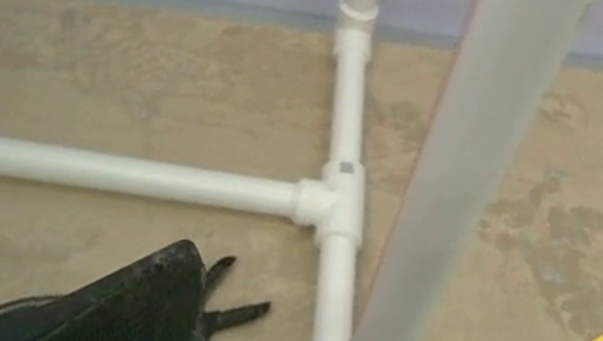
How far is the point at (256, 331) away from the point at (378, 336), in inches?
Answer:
9.9 inches
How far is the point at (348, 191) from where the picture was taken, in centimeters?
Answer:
55.3 centimeters
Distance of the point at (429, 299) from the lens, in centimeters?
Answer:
25.4 centimeters
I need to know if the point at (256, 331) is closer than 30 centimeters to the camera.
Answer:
no
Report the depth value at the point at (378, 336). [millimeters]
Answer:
273 millimeters
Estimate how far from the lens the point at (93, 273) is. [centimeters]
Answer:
52.7 centimeters
